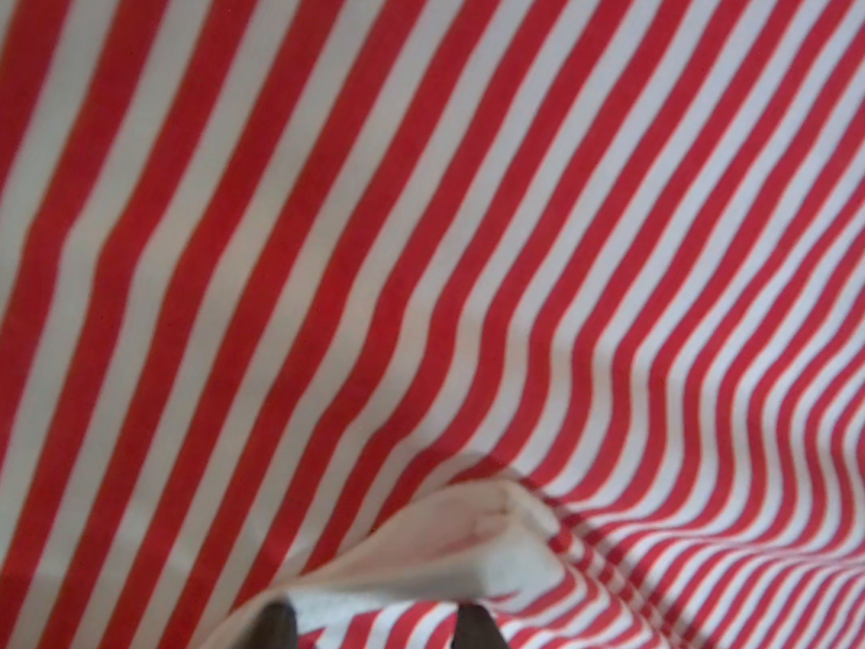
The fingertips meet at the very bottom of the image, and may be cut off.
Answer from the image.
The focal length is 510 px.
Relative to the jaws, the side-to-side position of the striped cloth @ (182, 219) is 30 mm left.
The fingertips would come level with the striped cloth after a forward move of 22 mm.
